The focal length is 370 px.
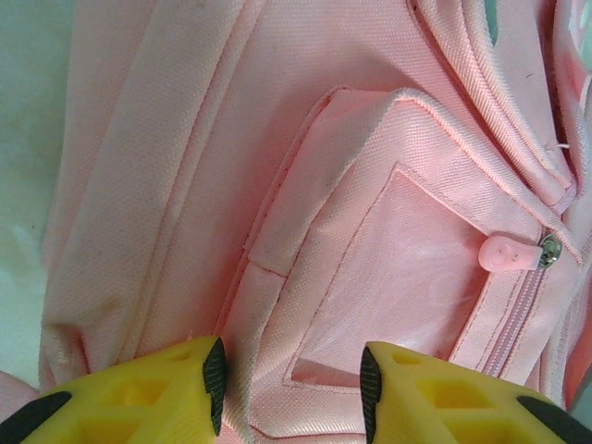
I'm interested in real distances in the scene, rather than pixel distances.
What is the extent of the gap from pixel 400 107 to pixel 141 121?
62mm

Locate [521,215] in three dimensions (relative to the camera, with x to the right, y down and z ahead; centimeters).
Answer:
(8.8, -0.4, 13.8)

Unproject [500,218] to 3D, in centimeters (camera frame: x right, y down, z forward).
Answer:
(7.7, -0.2, 13.2)

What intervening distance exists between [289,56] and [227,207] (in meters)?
0.041

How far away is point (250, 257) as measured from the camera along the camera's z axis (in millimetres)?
94

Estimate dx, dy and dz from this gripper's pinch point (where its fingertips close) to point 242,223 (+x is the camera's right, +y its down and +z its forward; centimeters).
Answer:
(-1.3, -3.5, 0.4)

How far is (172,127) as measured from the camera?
8.0 centimetres

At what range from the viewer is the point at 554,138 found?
14.5cm

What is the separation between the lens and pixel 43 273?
15.8 centimetres

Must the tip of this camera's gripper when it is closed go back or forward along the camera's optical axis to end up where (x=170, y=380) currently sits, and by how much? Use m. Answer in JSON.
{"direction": "back", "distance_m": 0.024}

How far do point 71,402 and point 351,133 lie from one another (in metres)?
0.080

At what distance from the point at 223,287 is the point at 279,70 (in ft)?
0.190

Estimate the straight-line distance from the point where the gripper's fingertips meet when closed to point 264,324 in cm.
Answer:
1.5

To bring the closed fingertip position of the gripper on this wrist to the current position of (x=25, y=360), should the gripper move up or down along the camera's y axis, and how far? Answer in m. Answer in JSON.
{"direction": "down", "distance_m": 0.025}

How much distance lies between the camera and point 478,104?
0.373 feet

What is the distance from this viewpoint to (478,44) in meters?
0.103

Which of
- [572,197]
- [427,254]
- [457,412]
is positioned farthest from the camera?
[572,197]

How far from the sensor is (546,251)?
14.5 centimetres

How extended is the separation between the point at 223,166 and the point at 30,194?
11.2cm

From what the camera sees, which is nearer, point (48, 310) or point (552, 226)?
point (48, 310)

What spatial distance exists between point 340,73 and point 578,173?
0.122m

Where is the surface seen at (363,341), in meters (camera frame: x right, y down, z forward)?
(0.025, 0.039, 0.121)

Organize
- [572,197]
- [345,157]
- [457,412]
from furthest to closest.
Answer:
1. [572,197]
2. [345,157]
3. [457,412]

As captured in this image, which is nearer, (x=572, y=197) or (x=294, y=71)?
(x=294, y=71)

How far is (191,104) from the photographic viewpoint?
80 millimetres

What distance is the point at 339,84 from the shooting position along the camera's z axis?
0.100m

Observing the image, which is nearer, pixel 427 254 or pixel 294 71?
pixel 294 71
